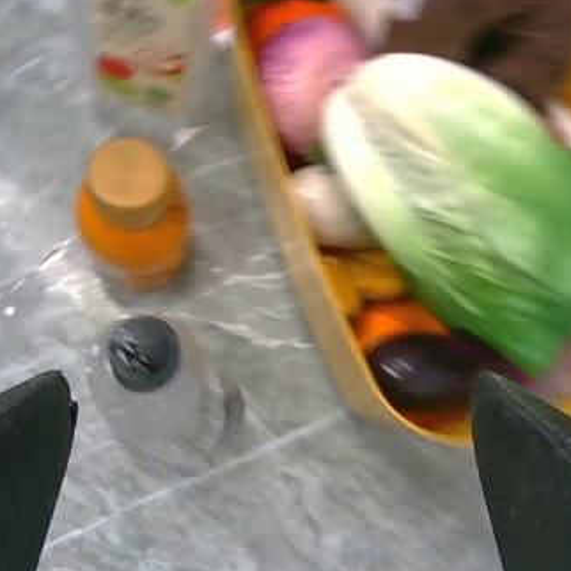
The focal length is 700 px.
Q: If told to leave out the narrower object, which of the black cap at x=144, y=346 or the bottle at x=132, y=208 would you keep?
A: the bottle
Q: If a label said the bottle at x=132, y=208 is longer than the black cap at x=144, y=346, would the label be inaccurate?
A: no
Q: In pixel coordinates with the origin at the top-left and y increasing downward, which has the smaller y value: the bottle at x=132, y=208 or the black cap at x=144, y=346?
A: the bottle
